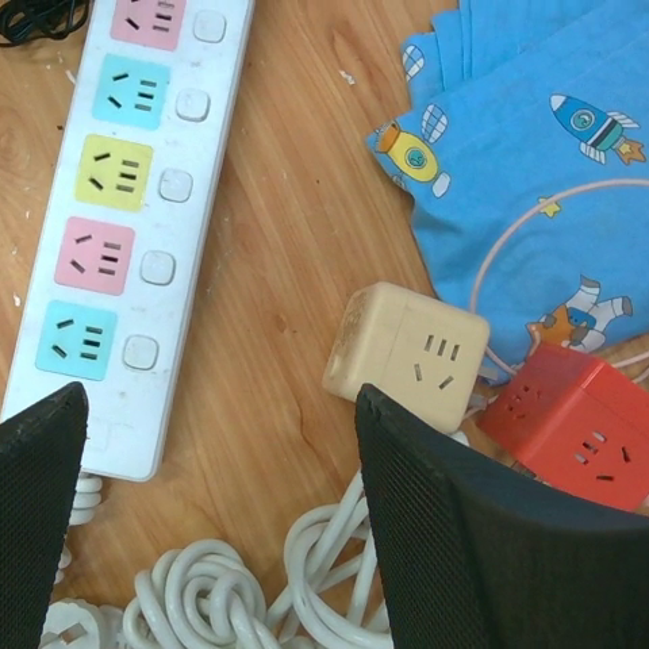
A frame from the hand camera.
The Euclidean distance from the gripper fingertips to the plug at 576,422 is 0.189 metres.
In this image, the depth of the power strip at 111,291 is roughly 0.282 metres.
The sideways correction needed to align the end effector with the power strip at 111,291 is 0.058 metres left.
